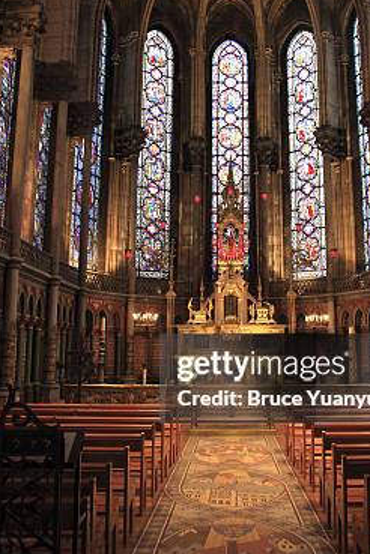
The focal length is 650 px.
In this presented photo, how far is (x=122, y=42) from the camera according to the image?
3386 cm

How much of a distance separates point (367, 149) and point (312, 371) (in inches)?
668

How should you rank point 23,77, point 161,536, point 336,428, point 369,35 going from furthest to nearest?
point 369,35, point 23,77, point 336,428, point 161,536

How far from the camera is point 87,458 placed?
28.1 ft

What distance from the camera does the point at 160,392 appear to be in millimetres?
21871

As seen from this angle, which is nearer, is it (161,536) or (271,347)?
(161,536)

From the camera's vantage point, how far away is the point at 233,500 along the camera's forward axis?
10.1 metres

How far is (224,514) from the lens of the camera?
30.6ft

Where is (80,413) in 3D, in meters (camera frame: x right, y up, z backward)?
(-2.12, -2.77, -13.72)

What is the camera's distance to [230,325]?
28861 mm

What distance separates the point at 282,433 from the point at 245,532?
10079mm

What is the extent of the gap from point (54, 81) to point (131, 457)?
1725 cm

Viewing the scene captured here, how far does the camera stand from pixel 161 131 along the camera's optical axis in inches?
1415

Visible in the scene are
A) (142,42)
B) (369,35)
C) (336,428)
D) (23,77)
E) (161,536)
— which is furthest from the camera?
(142,42)

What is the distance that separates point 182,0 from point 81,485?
114 feet

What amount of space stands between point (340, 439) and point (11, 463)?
19.0 feet

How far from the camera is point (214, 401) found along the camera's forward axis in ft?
66.5

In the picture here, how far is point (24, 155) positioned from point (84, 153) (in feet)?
25.3

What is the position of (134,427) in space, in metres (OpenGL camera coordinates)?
(-0.83, -2.51, -11.27)

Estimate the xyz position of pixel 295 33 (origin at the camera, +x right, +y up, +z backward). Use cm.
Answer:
(637, 1410, -3635)

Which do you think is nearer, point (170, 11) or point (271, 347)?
point (271, 347)

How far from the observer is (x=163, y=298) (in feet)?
108

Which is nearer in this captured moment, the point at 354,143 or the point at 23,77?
the point at 23,77
